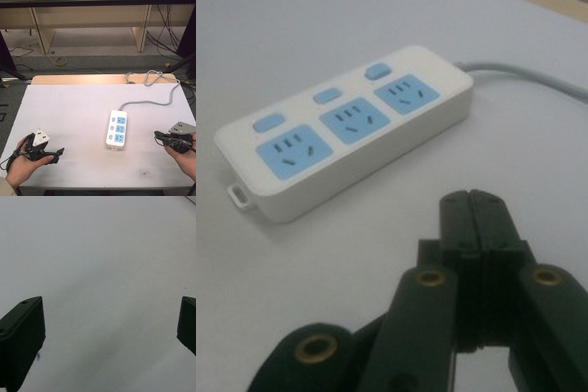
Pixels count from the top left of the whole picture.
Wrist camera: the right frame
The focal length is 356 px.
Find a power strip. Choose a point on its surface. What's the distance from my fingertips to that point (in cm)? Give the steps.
Where the fingertips would meet: pixel (465, 216), depth ~ 11.2 cm
Power strip: pixel (343, 129), depth ~ 22.0 cm
Ahead = object depth - fingertip depth = 22.0 - 11.2 = 10.8 cm
Right of the fingertips ~ -6.7 cm
Down from the fingertips ~ -4.7 cm
Straight-line distance = sqrt(ahead**2 + right**2 + down**2) = sqrt(10.8**2 + (-6.7)**2 + (-4.7)**2) = 13.6 cm
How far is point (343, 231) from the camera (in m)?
0.211
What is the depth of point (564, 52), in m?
0.341
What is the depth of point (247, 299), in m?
0.183
